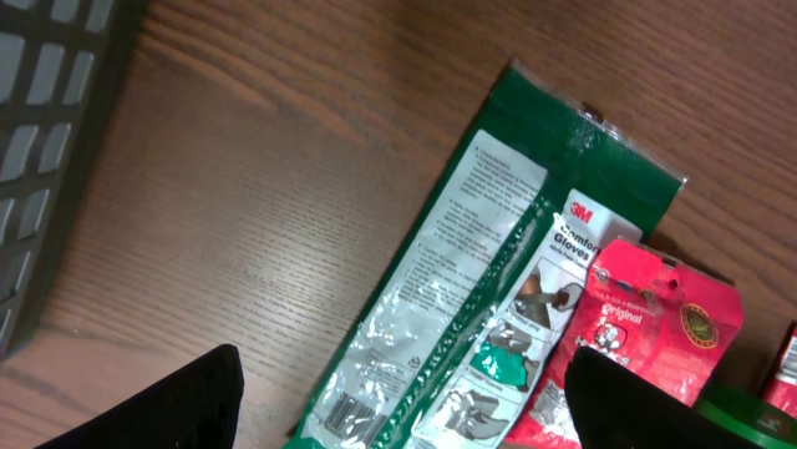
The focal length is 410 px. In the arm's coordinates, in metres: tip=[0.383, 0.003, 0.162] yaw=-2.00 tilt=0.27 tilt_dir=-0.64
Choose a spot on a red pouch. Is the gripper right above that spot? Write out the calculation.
Red pouch: pixel (656, 317)
Where the gripper would land: (381, 226)
Offset right in the picture ≈ 0.171 m
Offset up in the picture ≈ -0.050 m
Picture right, in the arm's axes = (cos(yaw), sin(yaw)) = (cos(-2.00), sin(-2.00)) = (-0.416, -0.909)
Picture up, in the arm's axes = (-sin(yaw), cos(yaw)) = (0.909, -0.416)
Move = offset right × picture right + offset up × picture up = 0.171 × (-0.416, -0.909) + (-0.050) × (0.909, -0.416) = (-0.117, -0.135) m
Target = tip + move = (0.383, 0.003) + (-0.117, -0.135) = (0.266, -0.132) m
Length of the move = √((-0.117)² + (-0.135)²) = 0.179 m
Lined up (within 0.02 m)? 0.179 ≥ 0.02, so no
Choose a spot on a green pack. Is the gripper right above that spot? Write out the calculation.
Green pack: pixel (549, 188)
Where the gripper would land: (381, 226)
Offset right in the picture ≈ 0.106 m
Offset up in the picture ≈ 0.026 m
Picture right, in the arm's axes = (cos(yaw), sin(yaw)) = (cos(-2.00), sin(-2.00)) = (-0.416, -0.909)
Picture up, in the arm's axes = (-sin(yaw), cos(yaw)) = (0.909, -0.416)
Move = offset right × picture right + offset up × picture up = 0.106 × (-0.416, -0.909) + 0.026 × (0.909, -0.416) = (-0.020, -0.107) m
Target = tip + move = (0.383, 0.003) + (-0.020, -0.107) = (0.363, -0.104) m
Length of the move = √((-0.020)² + (-0.107)²) = 0.109 m
Lined up (within 0.02 m)? 0.109 ≥ 0.02, so no
